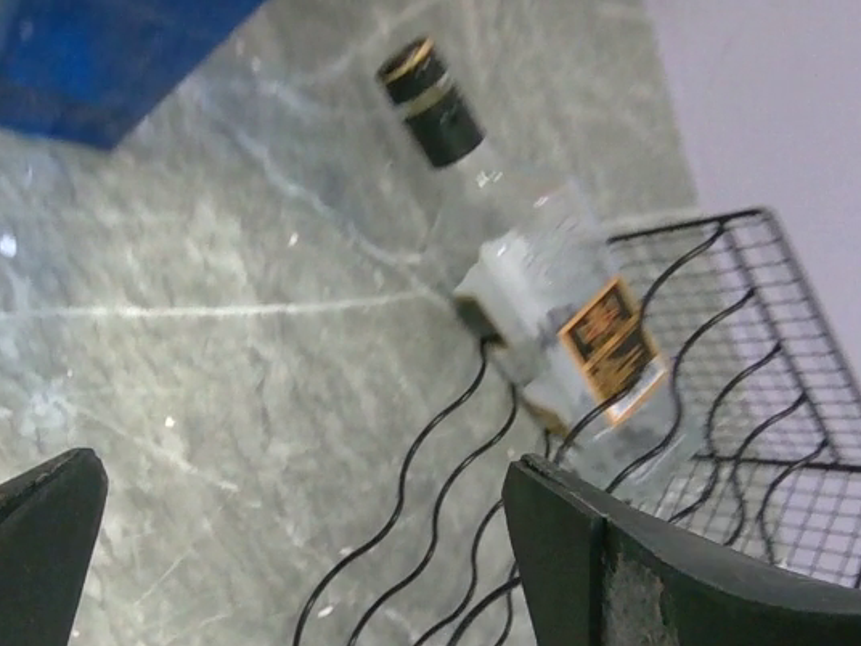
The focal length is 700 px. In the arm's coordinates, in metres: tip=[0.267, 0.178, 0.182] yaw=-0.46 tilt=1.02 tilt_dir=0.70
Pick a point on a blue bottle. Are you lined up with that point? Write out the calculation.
Blue bottle: pixel (79, 60)
Spot straight below the gripper: (94, 432)
Error right in the image ≈ -0.027 m
Error up in the image ≈ 0.118 m
Image right, in the arm's axes = (cos(yaw), sin(yaw)) = (cos(-0.46), sin(-0.46)) = (0.896, -0.444)
Image up, in the arm's axes = (-sin(yaw), cos(yaw)) = (0.444, 0.896)
Move = error right × image right + error up × image up = -0.027 × (0.896, -0.444) + 0.118 × (0.444, 0.896) = (0.028, 0.118) m
Goal = tip + move = (0.267, 0.178) + (0.028, 0.118) = (0.295, 0.296) m
Length of the move = √(0.028² + 0.118²) = 0.121 m
Lined up (within 0.02 m)? 0.121 ≥ 0.02, so no
